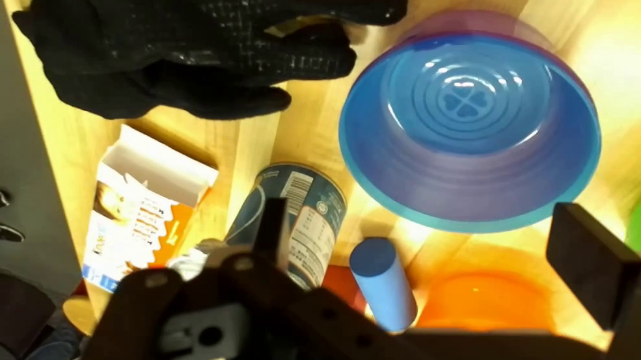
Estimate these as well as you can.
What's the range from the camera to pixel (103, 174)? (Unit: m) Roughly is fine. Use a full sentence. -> The z-distance from the camera to pixel (103, 174) is 0.38 m.
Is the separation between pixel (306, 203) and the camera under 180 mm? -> No
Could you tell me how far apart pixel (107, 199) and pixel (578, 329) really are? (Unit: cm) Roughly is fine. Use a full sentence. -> Pixel (107, 199) and pixel (578, 329) are 41 cm apart.
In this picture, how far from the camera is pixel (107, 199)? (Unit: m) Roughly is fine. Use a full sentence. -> Along the camera's viewing axis, pixel (107, 199) is 0.41 m out.
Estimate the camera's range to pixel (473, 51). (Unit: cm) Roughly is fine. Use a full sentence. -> Pixel (473, 51) is at a depth of 24 cm.
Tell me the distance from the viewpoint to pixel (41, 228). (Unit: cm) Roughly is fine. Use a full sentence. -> The distance from the camera to pixel (41, 228) is 294 cm.
